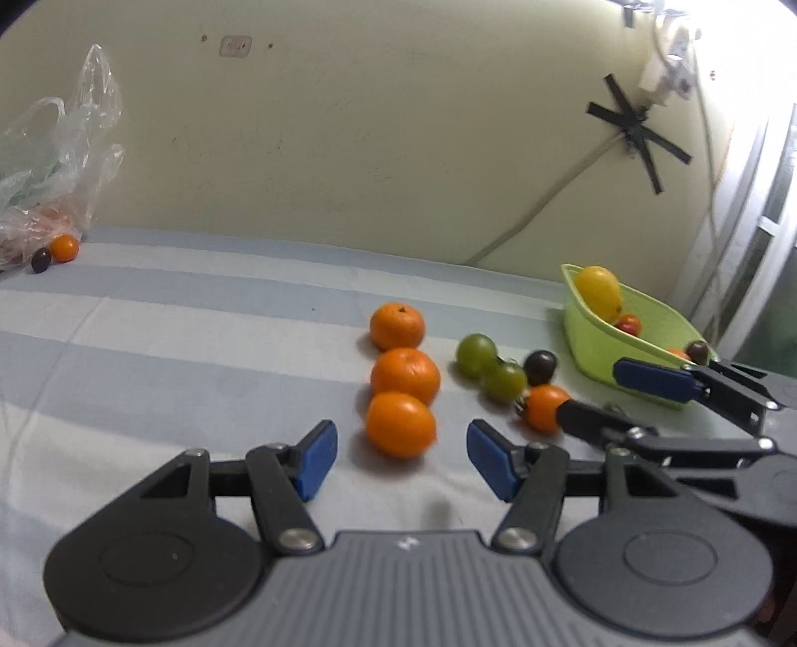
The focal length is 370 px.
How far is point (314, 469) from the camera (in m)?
0.110
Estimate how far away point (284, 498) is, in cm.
7.3
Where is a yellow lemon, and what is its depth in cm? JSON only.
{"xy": [599, 292], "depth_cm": 33.3}
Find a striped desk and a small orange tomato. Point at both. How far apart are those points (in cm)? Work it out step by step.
Striped desk: pixel (175, 359), depth ≈ 19.2 cm
Small orange tomato: pixel (546, 408), depth ≈ 20.7 cm
Difference across the image ≈ 22.4 cm
Depth difference = 20.7 − 19.2 = 1.5 cm
Straight-line distance = √(difference across the image² + depth difference²) = √(22.4² + 1.5²) = 22.5 cm
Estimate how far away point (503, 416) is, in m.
0.222
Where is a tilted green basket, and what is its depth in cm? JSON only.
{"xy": [593, 344], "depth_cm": 26.9}
